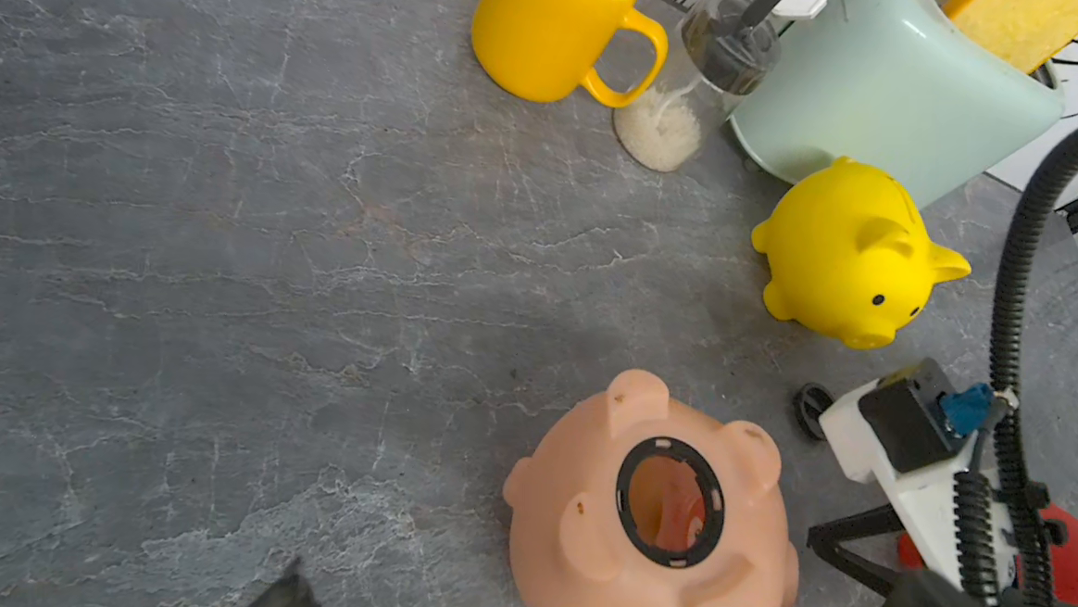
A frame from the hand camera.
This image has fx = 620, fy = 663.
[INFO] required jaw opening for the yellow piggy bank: 0.113 metres.
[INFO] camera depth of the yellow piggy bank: 0.396 metres.
